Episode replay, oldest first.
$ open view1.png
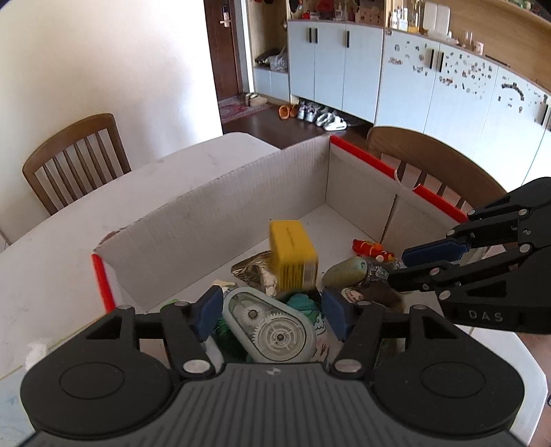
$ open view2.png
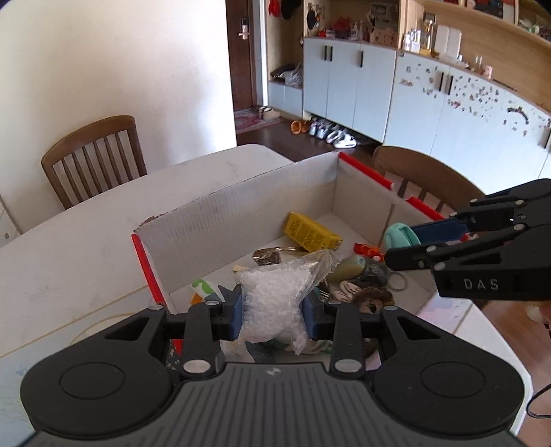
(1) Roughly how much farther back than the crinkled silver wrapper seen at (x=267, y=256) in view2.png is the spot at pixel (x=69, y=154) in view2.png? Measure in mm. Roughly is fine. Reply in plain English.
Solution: By about 487 millimetres.
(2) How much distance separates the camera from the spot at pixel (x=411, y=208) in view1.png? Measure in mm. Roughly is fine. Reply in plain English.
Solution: Depth: 234 millimetres.
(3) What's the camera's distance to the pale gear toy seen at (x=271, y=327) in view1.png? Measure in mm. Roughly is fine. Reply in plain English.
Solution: The pale gear toy seen at (x=271, y=327) in view1.png sits about 182 millimetres away.
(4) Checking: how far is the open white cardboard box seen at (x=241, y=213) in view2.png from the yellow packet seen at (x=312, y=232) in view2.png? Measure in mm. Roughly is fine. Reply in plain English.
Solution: It comes to 90 millimetres.
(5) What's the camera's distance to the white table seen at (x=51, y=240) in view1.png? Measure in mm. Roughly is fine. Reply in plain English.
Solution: Maybe 341 millimetres.
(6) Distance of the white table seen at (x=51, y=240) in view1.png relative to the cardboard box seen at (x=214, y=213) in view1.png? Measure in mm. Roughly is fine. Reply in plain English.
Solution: Roughly 362 millimetres.
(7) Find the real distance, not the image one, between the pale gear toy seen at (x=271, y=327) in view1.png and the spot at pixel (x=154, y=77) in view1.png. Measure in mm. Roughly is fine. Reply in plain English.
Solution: 1151 millimetres
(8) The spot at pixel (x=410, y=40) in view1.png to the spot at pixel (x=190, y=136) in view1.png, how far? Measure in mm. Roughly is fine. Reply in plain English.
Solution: Around 1528 millimetres, point to point.
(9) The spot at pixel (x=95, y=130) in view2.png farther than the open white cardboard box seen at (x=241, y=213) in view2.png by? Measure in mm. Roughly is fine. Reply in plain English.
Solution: That's about 514 millimetres.
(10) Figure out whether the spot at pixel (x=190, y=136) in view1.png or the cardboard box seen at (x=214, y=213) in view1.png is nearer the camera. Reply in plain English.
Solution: Should be the cardboard box seen at (x=214, y=213) in view1.png.
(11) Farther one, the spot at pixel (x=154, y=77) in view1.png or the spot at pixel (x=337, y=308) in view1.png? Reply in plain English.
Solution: The spot at pixel (x=154, y=77) in view1.png.
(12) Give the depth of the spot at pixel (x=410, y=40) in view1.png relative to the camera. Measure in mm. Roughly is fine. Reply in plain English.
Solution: It's roughly 1168 millimetres from the lens.
